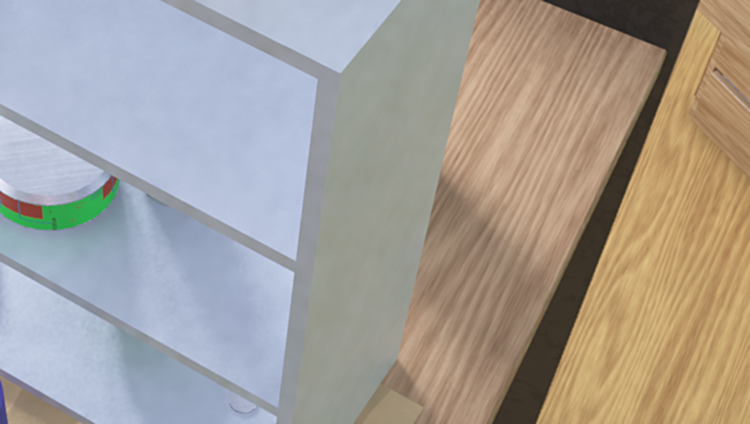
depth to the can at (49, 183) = 0.951 metres
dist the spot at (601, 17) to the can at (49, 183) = 0.595 metres
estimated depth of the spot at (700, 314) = 2.109 metres
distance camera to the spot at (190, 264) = 0.969 metres
